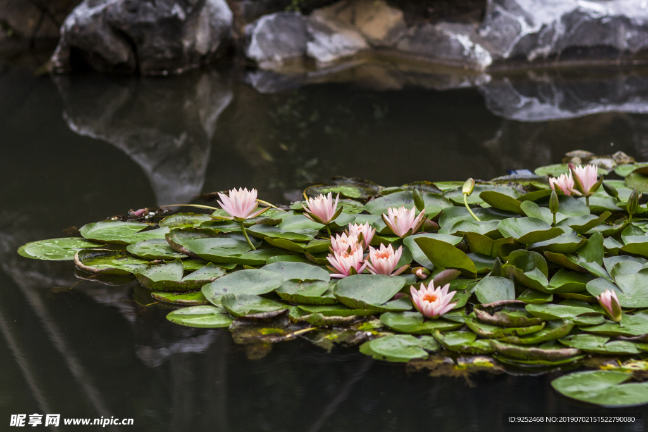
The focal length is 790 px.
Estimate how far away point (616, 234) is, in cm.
211.3
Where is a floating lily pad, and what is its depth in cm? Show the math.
Pixel: (176, 277)
Edges: (137, 277), (224, 274)
Size in the image = sqrt((224 - 137)^2 + (277 - 274)^2) = 87 px
True size: about 21.8 cm
Depth = focal length * true size / size in the image = 790 * 21.8 / 87 = 198.0 cm
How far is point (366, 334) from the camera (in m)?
1.807
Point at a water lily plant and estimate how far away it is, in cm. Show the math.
Pixel: (241, 207)
Edges: (232, 189), (255, 248)
Size in the image = sqrt((255 - 232)^2 + (248 - 189)^2) = 63 px
True size: about 16.3 cm
Depth = focal length * true size / size in the image = 790 * 16.3 / 63 = 204.4 cm
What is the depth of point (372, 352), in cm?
175.1
